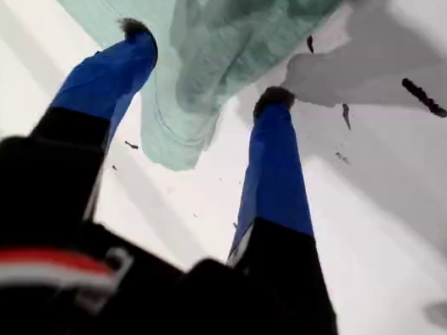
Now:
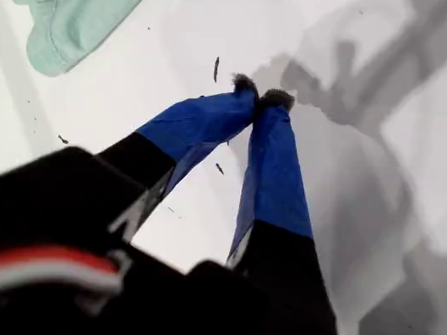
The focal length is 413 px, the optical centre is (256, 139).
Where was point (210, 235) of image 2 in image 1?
[362, 263]
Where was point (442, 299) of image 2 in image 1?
out of view
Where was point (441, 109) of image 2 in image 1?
out of view
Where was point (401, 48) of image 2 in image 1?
out of view
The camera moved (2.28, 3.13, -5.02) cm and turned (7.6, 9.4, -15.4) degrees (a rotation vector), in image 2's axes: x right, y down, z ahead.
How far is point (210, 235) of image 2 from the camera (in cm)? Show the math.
Match in image 1: (362, 263)
Lens distortion: small
With the camera's turn undone = (362, 263) rotated by (-7.6, -9.4, 15.4) degrees = (252, 337)
Shift in y = 337 − 235 = 102 px
Pixels from centre = 337 − 139 = 198 px
Depth = (focal length × move down − pixels from centre × move ahead) / shift = (413 × 3.13 − 198 × (-5.02)) / 102 = (1292.69 − (-993.96)) / 102 = 2286.65 / 102 = 22.4 cm
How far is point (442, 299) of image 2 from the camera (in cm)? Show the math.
Match in image 1: out of view, so can't triangulate
Depth ≈ 16.3 cm
